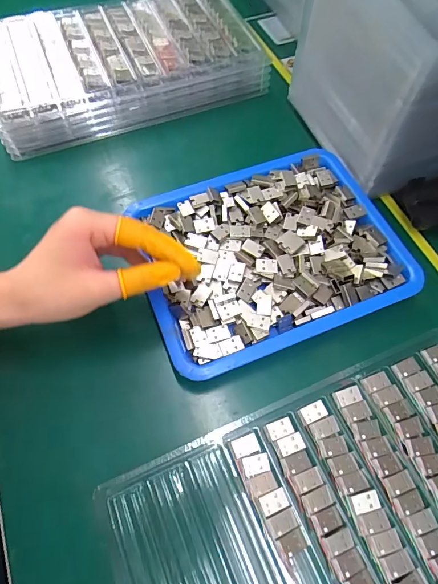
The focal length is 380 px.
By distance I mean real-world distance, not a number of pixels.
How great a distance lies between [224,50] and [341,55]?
5.18 inches

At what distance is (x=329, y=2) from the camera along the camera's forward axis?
0.340 m

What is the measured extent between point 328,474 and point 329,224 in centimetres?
19.7

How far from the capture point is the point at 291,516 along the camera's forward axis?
24.9 cm

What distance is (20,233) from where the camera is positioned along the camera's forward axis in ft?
1.165

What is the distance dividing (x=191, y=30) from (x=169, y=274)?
1.087 ft

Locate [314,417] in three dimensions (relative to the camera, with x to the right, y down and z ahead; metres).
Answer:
(0.070, 0.092, 0.276)

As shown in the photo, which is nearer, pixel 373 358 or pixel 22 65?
pixel 373 358

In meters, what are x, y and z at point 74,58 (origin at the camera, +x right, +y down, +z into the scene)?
(-0.159, -0.257, 0.416)

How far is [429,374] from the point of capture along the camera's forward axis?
29.2 centimetres

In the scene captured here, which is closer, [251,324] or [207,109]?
[251,324]

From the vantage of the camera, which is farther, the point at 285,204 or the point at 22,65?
the point at 22,65

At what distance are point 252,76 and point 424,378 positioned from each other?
358mm

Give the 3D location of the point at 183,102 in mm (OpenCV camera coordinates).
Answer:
(-39, -211, 421)

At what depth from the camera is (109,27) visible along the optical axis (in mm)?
432

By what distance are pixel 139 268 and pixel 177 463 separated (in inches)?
5.44

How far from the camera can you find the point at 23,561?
0.238 metres

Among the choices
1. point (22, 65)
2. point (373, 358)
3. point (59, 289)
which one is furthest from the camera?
point (22, 65)

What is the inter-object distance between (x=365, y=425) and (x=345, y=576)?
0.305 ft

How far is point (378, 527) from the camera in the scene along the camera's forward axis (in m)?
0.246

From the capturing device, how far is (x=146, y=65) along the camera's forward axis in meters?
0.415

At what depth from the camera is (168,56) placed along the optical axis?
41.5cm

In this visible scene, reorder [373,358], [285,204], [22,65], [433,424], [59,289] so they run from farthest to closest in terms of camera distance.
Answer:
[22,65]
[285,204]
[373,358]
[433,424]
[59,289]
